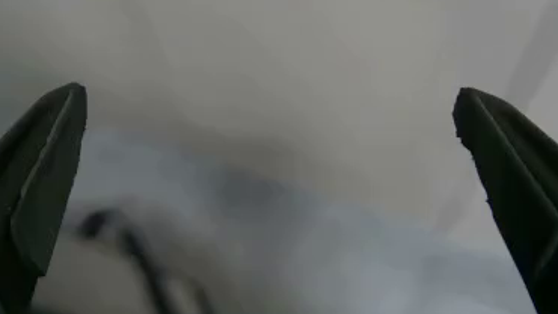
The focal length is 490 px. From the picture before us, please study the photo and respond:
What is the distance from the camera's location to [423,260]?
805 millimetres

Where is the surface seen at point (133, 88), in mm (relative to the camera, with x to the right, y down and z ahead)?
(-284, -133, 930)

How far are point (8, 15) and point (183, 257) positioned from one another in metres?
0.54

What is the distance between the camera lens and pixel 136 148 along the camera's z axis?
931mm

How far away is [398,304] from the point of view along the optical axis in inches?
30.58

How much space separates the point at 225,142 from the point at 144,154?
15.7 centimetres

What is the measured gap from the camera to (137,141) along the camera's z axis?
939 millimetres

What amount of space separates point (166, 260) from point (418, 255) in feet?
1.34

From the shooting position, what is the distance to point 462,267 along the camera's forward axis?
2.610 ft

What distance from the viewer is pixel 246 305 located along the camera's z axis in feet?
2.62

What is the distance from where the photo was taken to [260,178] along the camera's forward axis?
0.89 metres

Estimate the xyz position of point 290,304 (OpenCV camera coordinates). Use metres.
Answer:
(0.015, 0.226, 0.793)

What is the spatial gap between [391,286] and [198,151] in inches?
15.92

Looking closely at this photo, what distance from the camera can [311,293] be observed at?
0.80m

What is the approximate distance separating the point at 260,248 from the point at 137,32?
40.6 centimetres

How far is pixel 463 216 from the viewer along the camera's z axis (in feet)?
2.61

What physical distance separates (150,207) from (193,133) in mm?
163

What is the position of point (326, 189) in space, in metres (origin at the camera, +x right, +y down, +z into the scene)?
(0.079, 0.054, 0.874)
